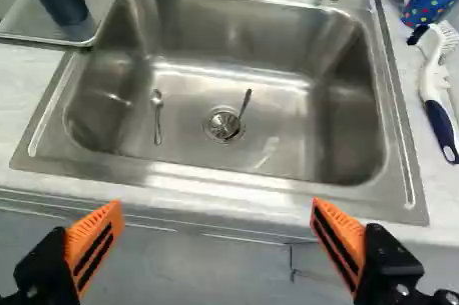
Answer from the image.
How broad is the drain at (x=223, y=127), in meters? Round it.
0.09 m
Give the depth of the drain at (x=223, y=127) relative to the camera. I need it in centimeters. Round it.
60 cm
